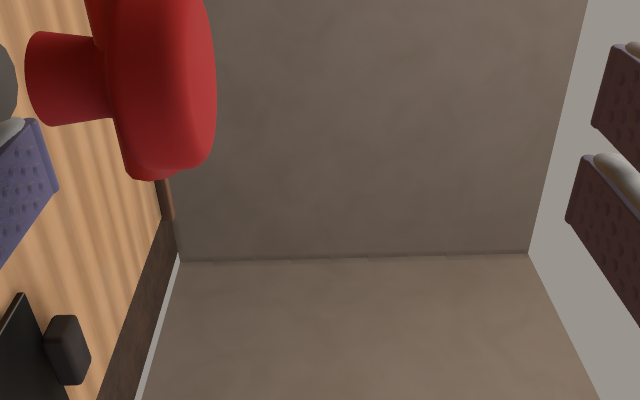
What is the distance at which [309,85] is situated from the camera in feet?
11.303

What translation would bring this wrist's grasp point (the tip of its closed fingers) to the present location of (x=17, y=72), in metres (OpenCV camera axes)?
(-0.245, -0.091, 0.337)

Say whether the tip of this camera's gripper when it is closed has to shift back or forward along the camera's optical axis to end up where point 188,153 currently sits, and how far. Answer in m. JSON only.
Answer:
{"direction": "back", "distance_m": 0.026}

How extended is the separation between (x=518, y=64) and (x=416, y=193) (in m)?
1.046

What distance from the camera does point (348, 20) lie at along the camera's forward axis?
3.230m

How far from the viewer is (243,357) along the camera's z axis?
346.0 cm

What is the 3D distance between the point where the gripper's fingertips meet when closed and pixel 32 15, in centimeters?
46.3

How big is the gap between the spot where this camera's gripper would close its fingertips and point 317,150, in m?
3.580

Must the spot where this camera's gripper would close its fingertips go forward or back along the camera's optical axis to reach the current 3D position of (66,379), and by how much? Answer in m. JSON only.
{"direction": "forward", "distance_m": 0.363}

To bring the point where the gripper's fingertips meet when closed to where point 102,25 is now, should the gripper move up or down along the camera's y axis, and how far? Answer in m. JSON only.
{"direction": "up", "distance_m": 0.018}

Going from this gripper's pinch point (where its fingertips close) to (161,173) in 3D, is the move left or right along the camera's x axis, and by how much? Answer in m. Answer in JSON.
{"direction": "left", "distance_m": 0.032}

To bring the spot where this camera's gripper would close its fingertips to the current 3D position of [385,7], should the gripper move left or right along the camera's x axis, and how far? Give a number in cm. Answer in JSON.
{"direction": "right", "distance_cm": 36.5}

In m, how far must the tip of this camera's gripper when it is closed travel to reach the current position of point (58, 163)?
0.474

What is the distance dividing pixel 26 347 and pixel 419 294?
3578mm

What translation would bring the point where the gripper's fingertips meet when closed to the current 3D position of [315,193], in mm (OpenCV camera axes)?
(-30, -32, 3753)

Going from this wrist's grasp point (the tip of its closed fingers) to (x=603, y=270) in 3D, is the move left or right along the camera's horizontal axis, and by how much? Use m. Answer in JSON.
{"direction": "right", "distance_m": 0.062}

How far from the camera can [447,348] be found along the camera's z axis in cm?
348.7

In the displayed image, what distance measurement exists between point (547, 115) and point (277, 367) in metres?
2.265

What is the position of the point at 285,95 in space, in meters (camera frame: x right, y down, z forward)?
(-0.209, -0.633, 3.479)

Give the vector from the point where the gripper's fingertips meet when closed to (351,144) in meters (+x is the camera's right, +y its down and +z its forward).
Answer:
(0.202, -0.343, 3.546)
